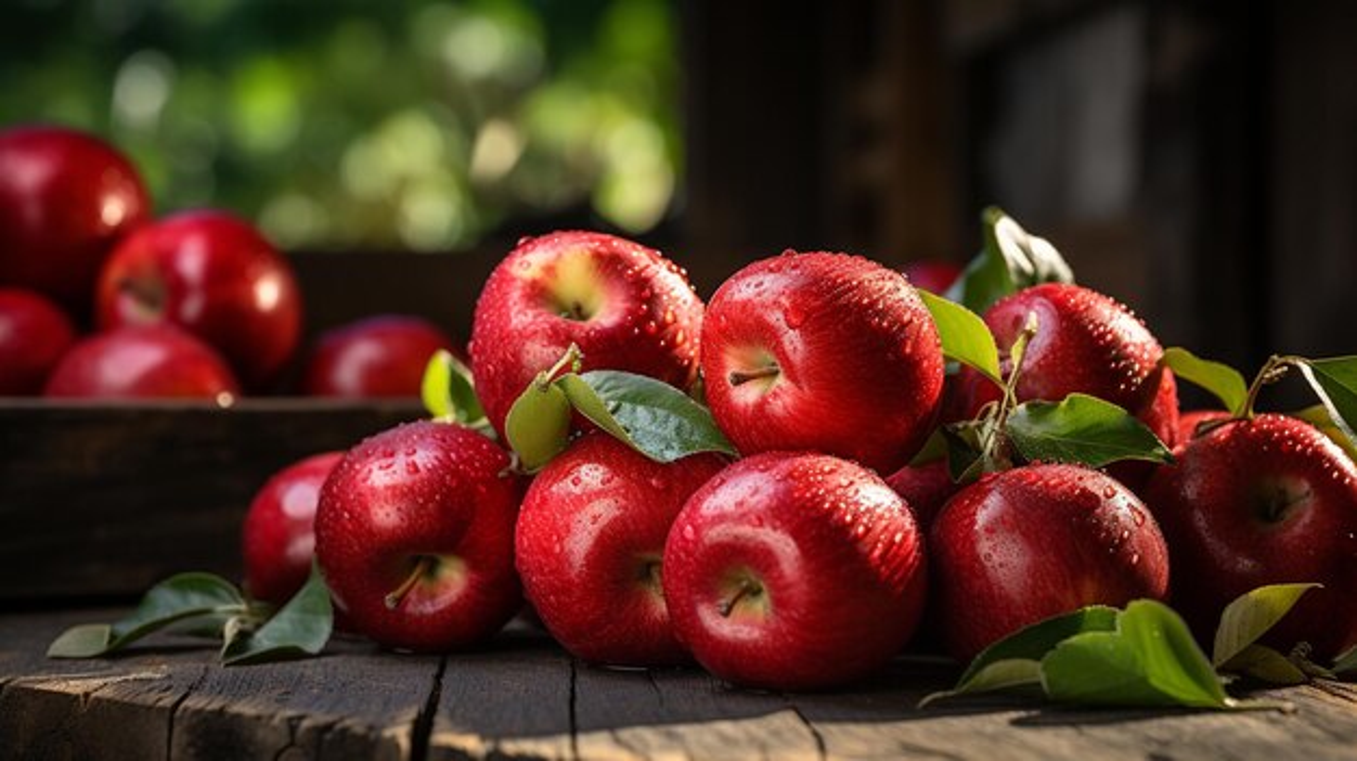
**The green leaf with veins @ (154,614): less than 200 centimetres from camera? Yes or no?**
yes

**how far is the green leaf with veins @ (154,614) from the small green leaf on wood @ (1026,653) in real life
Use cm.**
30.5 centimetres

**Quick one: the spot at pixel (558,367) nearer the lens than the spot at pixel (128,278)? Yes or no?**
yes

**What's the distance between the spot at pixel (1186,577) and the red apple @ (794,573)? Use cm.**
14.2 centimetres

